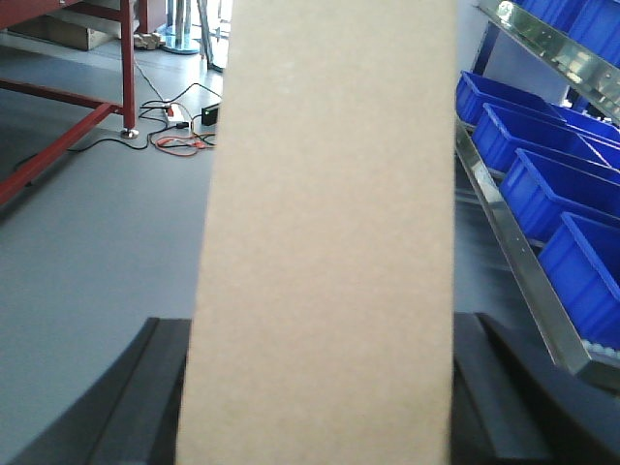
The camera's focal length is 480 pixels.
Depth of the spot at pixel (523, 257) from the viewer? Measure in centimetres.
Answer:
140.9
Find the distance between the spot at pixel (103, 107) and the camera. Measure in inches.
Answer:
81.5
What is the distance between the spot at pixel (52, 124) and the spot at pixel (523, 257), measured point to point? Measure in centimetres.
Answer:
198.6
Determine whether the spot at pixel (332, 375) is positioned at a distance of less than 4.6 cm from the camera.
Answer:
Nope.
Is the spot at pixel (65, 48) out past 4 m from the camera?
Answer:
Nope.
